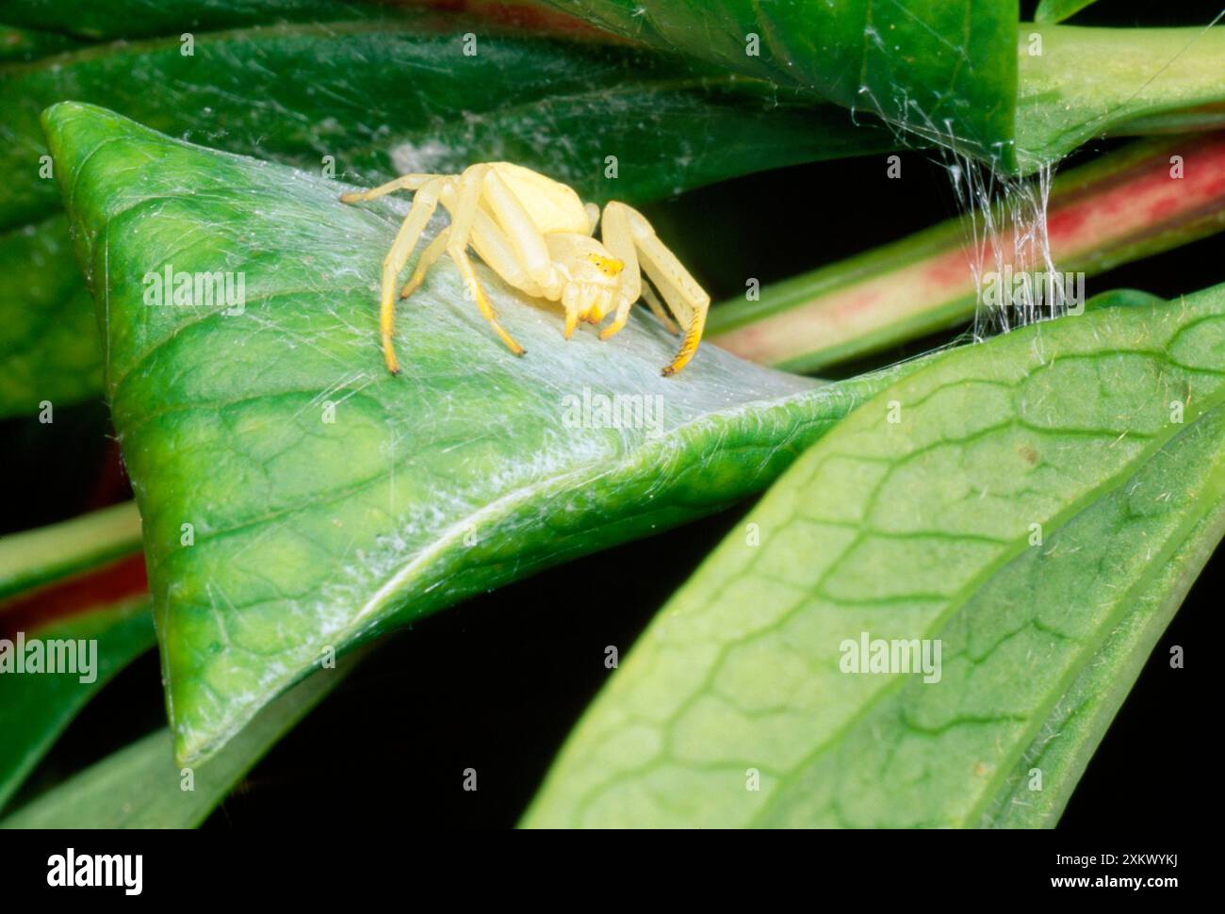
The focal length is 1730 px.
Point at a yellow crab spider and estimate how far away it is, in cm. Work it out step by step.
Location: (539, 250)
Opposite edges: (341, 199), (709, 298)
Span in pixels = sqrt((709 - 341)^2 + (298 - 199)^2) = 381 px
Actual span: about 2.1 cm
Depth = focal length * actual span / span in pixels = 1730 * 2.1 / 381 = 9.5 cm
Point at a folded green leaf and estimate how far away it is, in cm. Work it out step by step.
Location: (358, 441)
Opposite edges: (106, 355), (762, 484)
Span in pixels = sqrt((762 - 106)^2 + (484 - 355)^2) = 669 px
Actual span: about 2.8 cm
Depth = focal length * actual span / span in pixels = 1730 * 2.8 / 669 = 7.2 cm
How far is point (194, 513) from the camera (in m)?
0.07
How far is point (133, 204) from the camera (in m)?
0.08
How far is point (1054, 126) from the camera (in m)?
0.08
